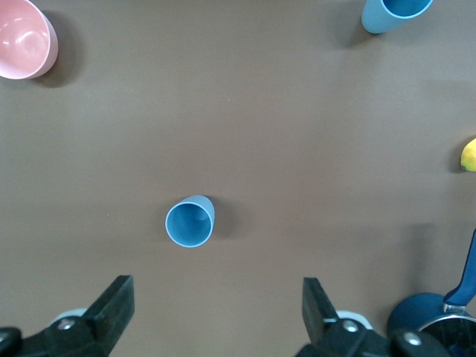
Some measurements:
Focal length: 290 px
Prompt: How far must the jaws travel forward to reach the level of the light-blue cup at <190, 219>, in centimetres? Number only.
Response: 38.8

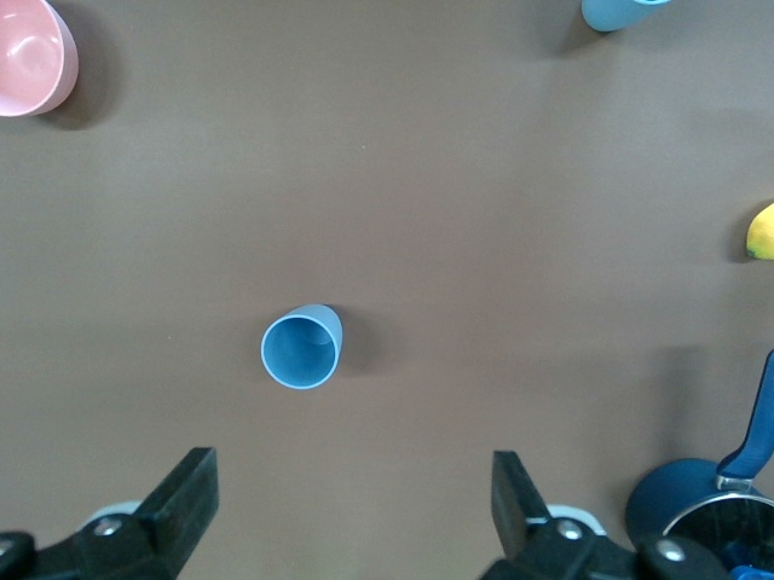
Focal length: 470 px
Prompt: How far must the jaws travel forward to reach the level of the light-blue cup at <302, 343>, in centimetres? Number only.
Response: 38.7

